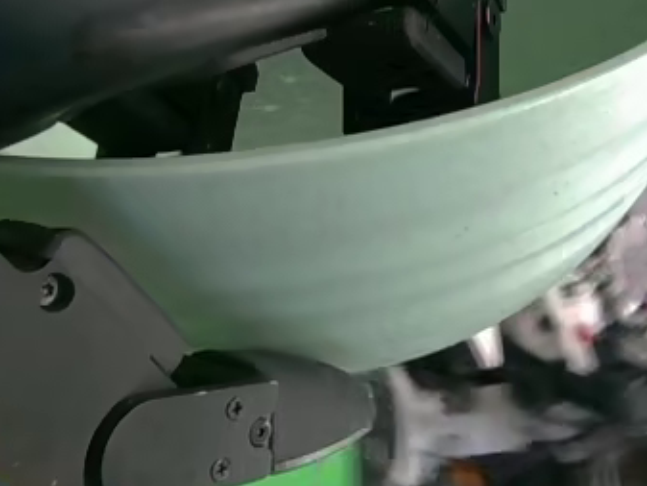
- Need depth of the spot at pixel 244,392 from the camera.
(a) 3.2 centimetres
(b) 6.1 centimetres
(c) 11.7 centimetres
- c
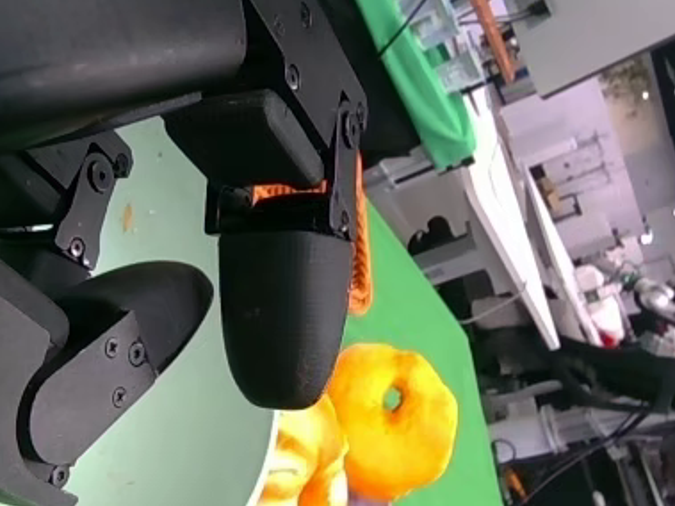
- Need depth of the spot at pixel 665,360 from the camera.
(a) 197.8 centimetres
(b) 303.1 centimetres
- a
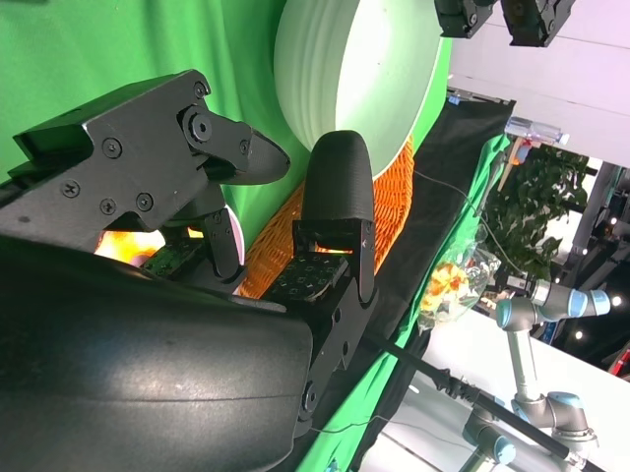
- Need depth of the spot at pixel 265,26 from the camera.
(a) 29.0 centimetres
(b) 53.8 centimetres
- a
